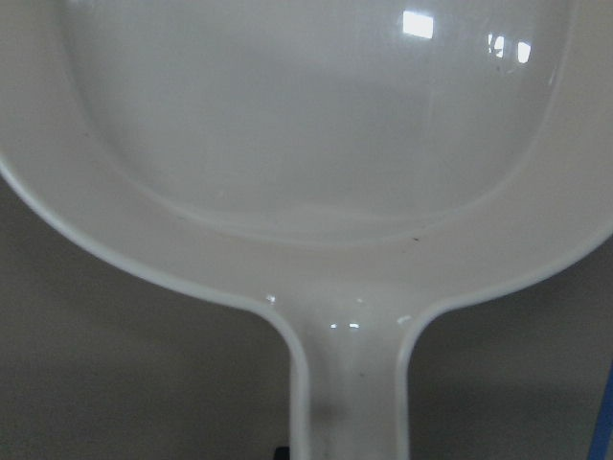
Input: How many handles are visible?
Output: One handle.
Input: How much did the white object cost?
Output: Can't tell from the photo.
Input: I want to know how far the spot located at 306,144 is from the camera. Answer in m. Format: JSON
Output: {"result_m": 0.184}
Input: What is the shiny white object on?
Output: The shiny white object is on a dark grey surface.
